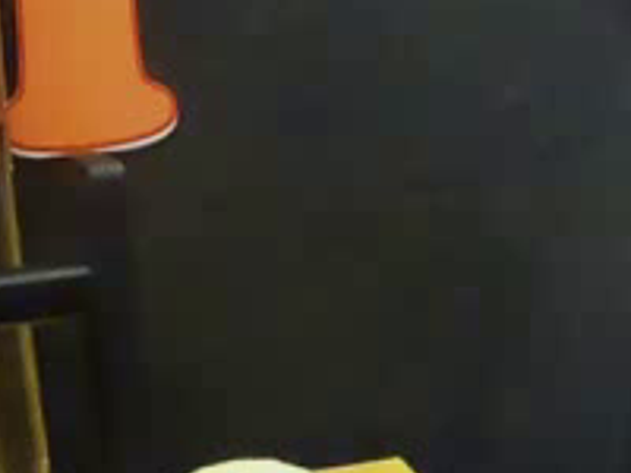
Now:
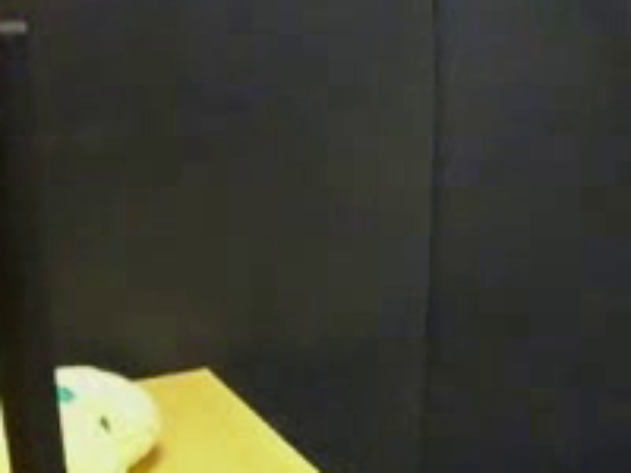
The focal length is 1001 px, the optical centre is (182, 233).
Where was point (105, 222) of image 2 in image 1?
[305, 308]
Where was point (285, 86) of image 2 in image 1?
[487, 160]
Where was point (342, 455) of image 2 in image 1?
out of view
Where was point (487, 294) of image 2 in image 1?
out of view
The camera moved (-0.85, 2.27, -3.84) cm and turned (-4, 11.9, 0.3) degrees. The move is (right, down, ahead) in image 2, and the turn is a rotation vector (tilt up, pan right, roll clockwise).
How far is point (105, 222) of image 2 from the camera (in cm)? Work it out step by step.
Same point in image 1: (305, 308)
Lens distortion: too large to triangulate
Estimated depth: about 108.7 cm
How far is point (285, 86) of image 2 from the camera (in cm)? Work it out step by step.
Same point in image 1: (487, 160)
Lens distortion: too large to triangulate
Estimated depth: about 108.6 cm
